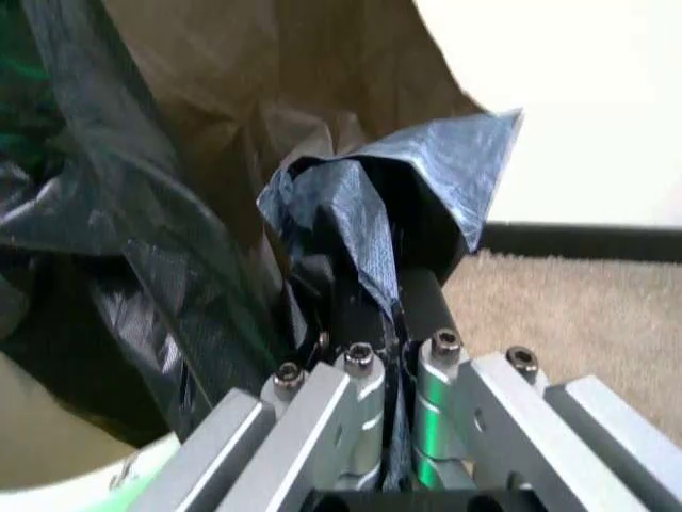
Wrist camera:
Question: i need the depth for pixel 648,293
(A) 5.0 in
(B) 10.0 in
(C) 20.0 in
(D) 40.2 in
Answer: (C) 20.0 in

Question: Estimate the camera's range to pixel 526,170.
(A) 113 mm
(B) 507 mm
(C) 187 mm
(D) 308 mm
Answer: (B) 507 mm

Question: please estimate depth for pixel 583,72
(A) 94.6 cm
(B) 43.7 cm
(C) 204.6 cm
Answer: (B) 43.7 cm

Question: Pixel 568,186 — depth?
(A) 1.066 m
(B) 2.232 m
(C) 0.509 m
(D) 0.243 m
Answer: (C) 0.509 m

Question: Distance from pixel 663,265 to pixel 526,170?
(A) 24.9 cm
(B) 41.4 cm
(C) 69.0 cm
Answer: (A) 24.9 cm

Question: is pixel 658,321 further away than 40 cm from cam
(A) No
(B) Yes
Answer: (B) Yes

